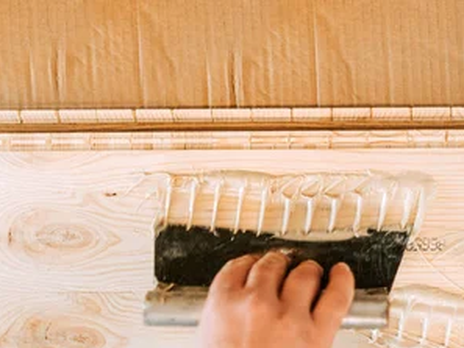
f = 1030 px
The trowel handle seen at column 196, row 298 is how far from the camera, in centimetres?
78.1 centimetres
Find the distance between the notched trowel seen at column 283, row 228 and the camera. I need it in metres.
0.805 metres
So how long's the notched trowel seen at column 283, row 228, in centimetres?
20.8 centimetres
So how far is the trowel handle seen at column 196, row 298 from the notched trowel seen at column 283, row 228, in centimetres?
8.9 centimetres
